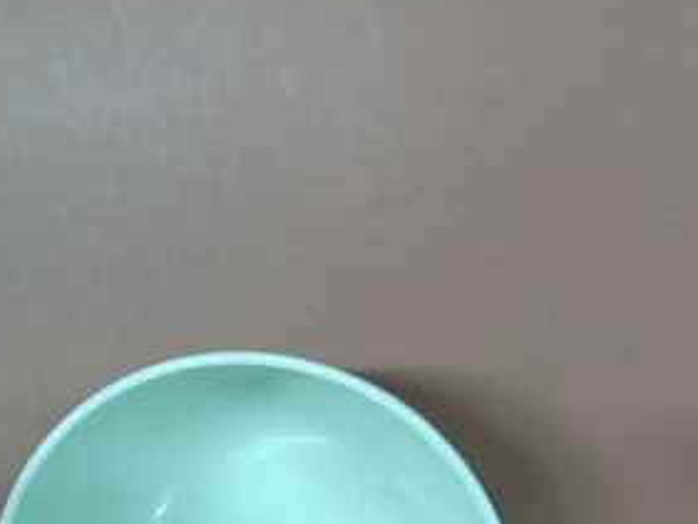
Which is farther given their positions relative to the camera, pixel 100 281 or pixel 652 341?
pixel 100 281

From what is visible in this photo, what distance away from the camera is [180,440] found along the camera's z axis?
0.900 feet

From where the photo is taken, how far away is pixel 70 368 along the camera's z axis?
0.31 metres

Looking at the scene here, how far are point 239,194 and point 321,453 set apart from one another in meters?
0.08

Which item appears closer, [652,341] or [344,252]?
[652,341]

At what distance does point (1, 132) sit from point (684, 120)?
0.656ft

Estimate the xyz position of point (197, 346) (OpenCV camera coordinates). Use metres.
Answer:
(-0.044, 0.026, 0.300)

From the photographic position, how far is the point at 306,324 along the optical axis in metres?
0.29

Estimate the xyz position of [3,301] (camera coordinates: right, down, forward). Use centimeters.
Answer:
(-10.2, 1.3, 31.2)

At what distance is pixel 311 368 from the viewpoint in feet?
0.78

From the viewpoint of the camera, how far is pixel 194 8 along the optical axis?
0.30 m

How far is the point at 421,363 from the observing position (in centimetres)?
28.4

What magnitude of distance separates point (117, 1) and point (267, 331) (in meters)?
0.10

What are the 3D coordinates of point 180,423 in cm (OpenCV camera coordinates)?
(-4.5, 4.4, 26.9)

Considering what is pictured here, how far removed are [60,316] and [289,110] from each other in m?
0.09

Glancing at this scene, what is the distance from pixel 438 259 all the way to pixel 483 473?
0.212ft

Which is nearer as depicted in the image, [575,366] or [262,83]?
[575,366]

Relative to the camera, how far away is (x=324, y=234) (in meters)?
0.29

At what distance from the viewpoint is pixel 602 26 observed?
0.27 meters

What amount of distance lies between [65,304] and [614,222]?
0.17m

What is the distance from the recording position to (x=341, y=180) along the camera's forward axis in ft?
0.94
